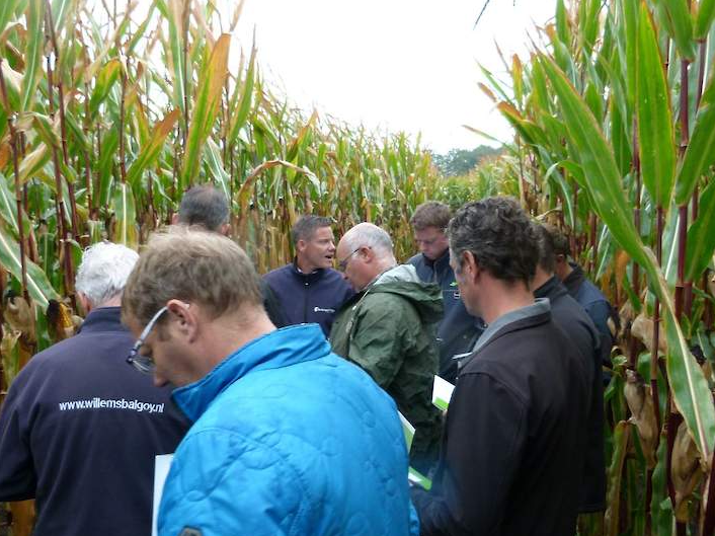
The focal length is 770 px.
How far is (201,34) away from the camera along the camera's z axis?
280 centimetres

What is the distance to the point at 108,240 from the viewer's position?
108 inches

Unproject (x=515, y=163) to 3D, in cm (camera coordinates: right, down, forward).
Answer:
(119, -78, 592)

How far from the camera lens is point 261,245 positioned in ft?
15.7

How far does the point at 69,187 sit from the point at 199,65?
119 cm

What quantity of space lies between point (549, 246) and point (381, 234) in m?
0.88

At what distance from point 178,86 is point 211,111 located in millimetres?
225

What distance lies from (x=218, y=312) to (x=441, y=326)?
90.1 inches

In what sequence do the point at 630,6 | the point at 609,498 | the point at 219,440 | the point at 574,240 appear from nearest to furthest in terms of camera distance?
1. the point at 219,440
2. the point at 630,6
3. the point at 609,498
4. the point at 574,240

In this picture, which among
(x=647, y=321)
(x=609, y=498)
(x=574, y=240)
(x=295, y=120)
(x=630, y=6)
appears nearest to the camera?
(x=630, y=6)

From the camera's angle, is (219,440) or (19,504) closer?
(219,440)

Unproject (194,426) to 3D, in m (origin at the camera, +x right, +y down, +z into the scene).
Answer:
(-0.22, 0.22, 1.05)

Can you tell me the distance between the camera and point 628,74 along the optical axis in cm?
149

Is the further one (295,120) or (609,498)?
(295,120)

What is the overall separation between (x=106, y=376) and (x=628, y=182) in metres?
1.71

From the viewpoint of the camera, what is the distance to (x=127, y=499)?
5.94ft

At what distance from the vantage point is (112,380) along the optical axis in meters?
1.81

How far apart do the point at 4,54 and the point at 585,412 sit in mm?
1740

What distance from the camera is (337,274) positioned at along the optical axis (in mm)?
4150

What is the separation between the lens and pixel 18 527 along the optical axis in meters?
2.18

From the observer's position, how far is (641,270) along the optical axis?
225cm

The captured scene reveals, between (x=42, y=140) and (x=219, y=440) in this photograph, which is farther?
(x=42, y=140)

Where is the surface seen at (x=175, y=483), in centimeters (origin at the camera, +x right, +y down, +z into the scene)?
(-24, 29, 100)
